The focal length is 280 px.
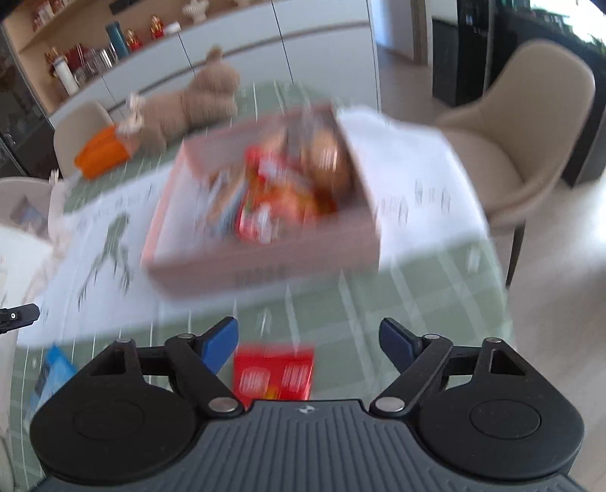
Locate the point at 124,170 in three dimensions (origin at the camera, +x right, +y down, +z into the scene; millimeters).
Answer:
(-370, -170, 472)

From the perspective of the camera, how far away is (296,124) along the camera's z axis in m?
0.322

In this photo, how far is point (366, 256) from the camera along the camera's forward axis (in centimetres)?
22.4

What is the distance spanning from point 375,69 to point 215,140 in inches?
48.19

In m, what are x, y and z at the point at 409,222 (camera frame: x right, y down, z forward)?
(0.102, -0.031, 0.263)

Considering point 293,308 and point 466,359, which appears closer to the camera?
point 466,359

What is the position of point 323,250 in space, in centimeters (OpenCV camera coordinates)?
(1.3, -0.3, 21.3)

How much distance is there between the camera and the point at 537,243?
101.0 centimetres

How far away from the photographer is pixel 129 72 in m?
0.902

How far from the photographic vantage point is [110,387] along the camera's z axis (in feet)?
0.174

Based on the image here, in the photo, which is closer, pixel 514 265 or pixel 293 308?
pixel 293 308

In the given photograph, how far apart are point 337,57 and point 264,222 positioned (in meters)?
1.254

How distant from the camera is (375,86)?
1.231 metres

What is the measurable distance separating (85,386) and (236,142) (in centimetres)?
33.4

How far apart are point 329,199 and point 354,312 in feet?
0.362

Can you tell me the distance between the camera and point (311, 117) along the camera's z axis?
0.317m

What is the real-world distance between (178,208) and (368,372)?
259mm

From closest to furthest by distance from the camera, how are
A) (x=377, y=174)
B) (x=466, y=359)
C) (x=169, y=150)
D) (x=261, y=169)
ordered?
(x=466, y=359), (x=261, y=169), (x=377, y=174), (x=169, y=150)

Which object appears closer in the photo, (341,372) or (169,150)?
(341,372)

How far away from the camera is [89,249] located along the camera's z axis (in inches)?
13.81

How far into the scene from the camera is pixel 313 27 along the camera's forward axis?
95.6 centimetres

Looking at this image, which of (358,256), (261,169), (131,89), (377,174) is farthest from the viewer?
(131,89)

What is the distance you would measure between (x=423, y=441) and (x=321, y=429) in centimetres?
2.1
